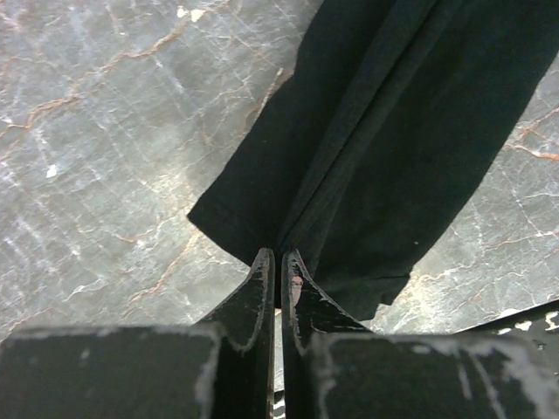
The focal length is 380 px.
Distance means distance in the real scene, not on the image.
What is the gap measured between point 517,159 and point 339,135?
0.10m

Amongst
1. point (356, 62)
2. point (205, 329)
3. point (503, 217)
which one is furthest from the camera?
point (503, 217)

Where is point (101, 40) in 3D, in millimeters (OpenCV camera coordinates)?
(-88, -84, 188)

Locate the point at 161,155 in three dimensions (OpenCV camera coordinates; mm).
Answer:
(-62, -28, 197)

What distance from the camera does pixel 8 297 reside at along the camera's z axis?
8.23 inches

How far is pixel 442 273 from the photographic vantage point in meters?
0.21

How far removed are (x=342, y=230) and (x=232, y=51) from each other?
108 mm

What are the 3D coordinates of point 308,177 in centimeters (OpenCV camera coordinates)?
(1.4, -1.5, 17.5)

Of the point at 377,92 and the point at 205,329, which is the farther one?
the point at 377,92

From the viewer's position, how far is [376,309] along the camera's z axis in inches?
8.39

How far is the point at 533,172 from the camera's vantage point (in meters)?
0.20

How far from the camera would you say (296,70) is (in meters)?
0.19

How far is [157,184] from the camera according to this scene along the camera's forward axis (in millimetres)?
200

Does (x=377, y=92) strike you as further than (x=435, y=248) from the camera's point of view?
No

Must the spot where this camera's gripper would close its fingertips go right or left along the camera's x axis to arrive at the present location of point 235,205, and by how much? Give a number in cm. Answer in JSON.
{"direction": "left", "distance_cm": 2.3}

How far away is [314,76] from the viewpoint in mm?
186

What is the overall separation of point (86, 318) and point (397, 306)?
175 mm

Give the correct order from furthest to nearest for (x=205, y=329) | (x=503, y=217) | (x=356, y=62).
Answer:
(x=503, y=217)
(x=356, y=62)
(x=205, y=329)

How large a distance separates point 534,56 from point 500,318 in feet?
0.47

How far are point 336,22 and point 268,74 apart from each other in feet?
0.13

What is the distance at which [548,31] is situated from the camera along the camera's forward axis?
0.19m

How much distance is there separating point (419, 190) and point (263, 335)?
15.7 cm

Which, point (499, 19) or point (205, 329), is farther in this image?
point (499, 19)

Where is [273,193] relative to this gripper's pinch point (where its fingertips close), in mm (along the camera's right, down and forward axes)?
(-3, -27, 39)

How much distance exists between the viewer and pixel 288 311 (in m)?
0.09

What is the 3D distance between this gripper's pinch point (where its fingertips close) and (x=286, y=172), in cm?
5.4

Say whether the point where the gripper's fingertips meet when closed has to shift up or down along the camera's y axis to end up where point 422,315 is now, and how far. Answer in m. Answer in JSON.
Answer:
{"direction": "down", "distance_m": 0.042}
